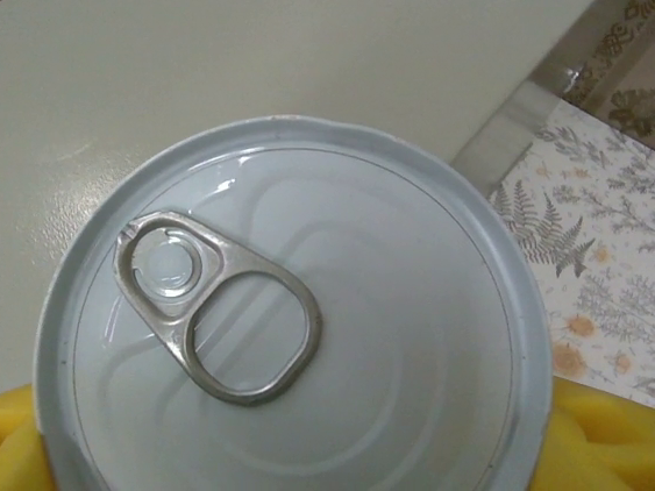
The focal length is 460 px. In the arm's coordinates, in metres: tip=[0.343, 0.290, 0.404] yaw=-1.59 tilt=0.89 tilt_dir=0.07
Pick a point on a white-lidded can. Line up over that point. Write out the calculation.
White-lidded can: at (294, 283)
Spot straight below the gripper: (291, 384)
Offset right in the image: about 0.003 m
Offset up in the image: about 0.016 m
Image right, in the arm's axes = (cos(yaw), sin(yaw)) = (cos(-1.59), sin(-1.59)) = (-0.019, -1.000)
Image up, in the arm's axes = (-sin(yaw), cos(yaw)) = (1.000, -0.019)
Move = offset right * image right + offset up * image up = 0.003 * (-0.019, -1.000) + 0.016 * (1.000, -0.019) = (0.016, -0.003) m
Target = tip + move = (0.343, 0.290) + (0.016, -0.003) = (0.359, 0.287) m
Length of the move = sqrt(0.016^2 + (-0.003)^2) = 0.016 m
Lined up before moving (within 0.02 m)? 0.016 < 0.02, so yes
